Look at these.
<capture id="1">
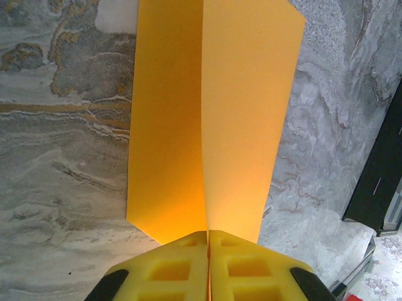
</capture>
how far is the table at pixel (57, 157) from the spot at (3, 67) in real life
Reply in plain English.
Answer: Estimated: 2.8 cm.
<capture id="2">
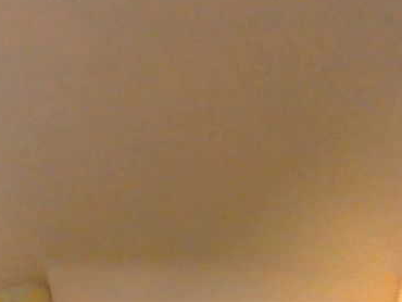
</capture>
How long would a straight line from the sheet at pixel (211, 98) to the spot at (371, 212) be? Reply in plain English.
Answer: roughly 3.9 cm
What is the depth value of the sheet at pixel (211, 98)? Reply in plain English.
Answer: Close to 7.7 cm.
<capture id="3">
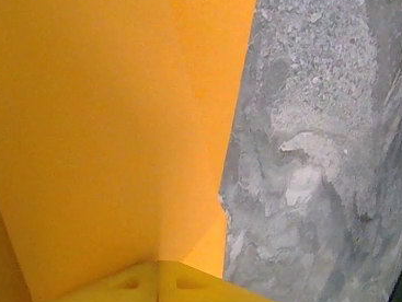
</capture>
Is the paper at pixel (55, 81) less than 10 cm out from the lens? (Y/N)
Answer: Y
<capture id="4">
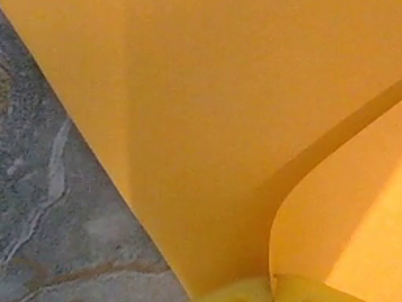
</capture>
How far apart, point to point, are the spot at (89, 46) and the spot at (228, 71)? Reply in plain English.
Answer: ~2.1 cm
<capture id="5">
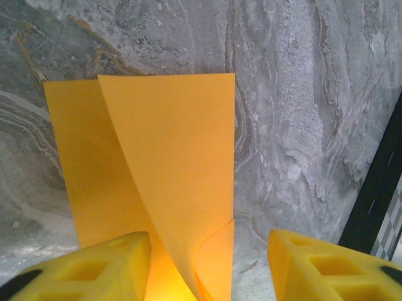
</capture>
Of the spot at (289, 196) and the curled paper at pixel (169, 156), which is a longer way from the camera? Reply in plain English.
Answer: the spot at (289, 196)
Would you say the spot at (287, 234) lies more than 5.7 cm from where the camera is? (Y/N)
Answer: Y
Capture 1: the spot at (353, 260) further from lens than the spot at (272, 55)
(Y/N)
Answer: Y
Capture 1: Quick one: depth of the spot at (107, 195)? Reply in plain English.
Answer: I'd estimate 9.3 cm.
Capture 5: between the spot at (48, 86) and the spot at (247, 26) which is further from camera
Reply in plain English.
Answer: Probably the spot at (247, 26).
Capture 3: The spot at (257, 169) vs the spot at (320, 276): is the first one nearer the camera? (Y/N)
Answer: Y
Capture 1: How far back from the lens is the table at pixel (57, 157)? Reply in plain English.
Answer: Around 7.8 cm.
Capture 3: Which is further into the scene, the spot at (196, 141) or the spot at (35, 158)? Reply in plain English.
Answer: Farther: the spot at (196, 141)
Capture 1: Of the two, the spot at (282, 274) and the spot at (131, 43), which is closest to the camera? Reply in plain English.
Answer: Should be the spot at (282, 274).
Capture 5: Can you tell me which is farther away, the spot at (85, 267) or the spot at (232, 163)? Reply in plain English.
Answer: The more distant is the spot at (232, 163).
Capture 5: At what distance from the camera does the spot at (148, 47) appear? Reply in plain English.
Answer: Depth: 11.2 cm.
